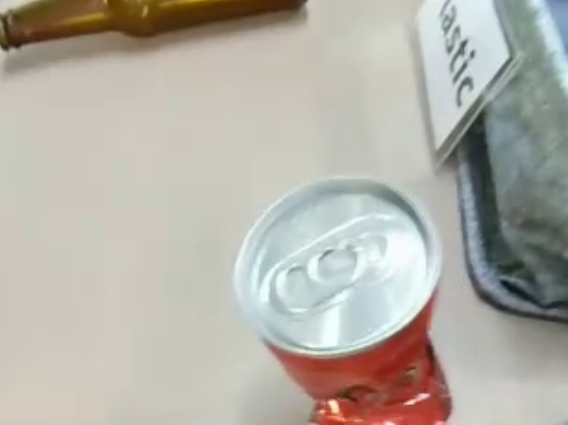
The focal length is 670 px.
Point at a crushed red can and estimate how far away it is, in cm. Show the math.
Pixel: (339, 265)
Opposite edges: (251, 322), (432, 311)
Apparent size = √((432 - 251)² + (322 - 311)²) = 181 px
True size ≈ 4.4 cm
Distance from the camera = focal length · true size / apparent size = 670 · 4.4 / 181 = 16.3 cm
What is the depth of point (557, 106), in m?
0.215
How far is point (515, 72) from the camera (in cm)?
25.9
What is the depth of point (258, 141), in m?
0.343
